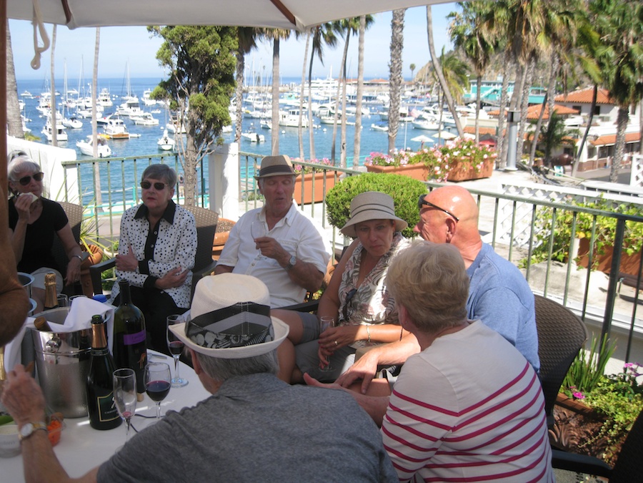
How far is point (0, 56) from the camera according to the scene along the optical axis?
1.45 metres

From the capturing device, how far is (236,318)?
1.40 m

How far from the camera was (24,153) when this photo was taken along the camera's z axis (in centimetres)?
371

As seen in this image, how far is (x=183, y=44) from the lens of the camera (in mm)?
9047

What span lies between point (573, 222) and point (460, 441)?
2239mm

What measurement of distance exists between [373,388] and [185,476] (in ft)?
4.31

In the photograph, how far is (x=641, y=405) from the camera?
9.20ft

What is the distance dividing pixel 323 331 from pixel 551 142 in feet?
142

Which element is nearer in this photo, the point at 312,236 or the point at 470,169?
the point at 312,236

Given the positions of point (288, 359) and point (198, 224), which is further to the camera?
point (198, 224)

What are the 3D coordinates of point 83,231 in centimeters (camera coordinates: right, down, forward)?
(-228, -10, 521)

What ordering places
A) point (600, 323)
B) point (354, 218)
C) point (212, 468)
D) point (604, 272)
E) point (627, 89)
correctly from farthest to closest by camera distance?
point (627, 89) → point (604, 272) → point (600, 323) → point (354, 218) → point (212, 468)

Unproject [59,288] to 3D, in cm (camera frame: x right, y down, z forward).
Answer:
(-160, 28, 332)

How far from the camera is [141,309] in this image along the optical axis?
10.7 ft

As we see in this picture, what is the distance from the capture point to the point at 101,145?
1993 inches

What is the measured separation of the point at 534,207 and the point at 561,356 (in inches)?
57.7

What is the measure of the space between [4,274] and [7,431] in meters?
0.62

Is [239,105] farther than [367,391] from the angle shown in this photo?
Yes

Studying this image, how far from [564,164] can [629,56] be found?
52.0ft

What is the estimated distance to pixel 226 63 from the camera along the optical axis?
929 cm

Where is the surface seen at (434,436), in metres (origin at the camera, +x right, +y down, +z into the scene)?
(0.31, 0.53, 1.48)

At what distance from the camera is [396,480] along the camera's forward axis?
4.17ft

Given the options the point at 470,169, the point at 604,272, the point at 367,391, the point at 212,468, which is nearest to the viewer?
the point at 212,468
